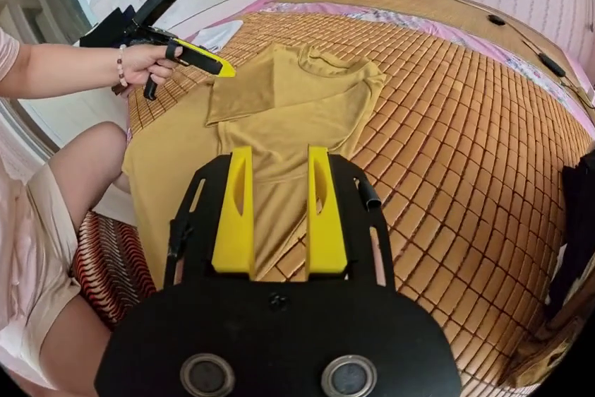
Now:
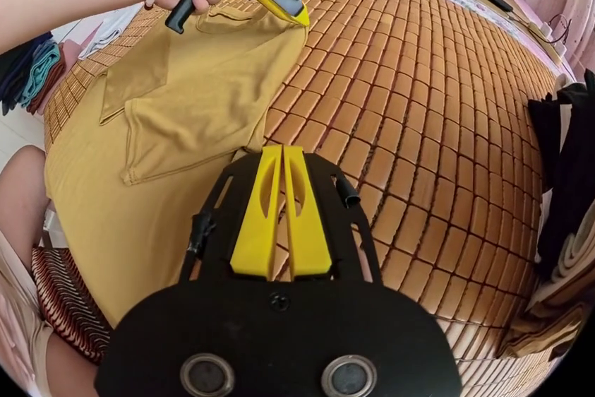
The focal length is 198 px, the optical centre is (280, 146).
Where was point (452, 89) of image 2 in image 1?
[502, 153]
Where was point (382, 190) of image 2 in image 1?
[440, 221]
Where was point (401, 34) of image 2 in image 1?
[467, 102]
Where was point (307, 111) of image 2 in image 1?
[393, 155]
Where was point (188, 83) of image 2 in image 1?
[296, 113]
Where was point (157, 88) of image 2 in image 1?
[265, 110]
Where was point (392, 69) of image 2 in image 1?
[458, 132]
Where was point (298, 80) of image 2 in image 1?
[386, 129]
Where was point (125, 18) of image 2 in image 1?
[223, 36]
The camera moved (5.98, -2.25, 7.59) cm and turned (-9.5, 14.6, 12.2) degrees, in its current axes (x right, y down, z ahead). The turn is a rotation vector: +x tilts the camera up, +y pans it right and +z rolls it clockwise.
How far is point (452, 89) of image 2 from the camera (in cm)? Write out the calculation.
Same point in image 1: (502, 153)
Lens distortion: too large to triangulate
Depth ≈ 21.3 cm
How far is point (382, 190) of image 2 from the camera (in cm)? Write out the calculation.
Same point in image 1: (440, 221)
Lens distortion: too large to triangulate
Depth ≈ 17.1 cm
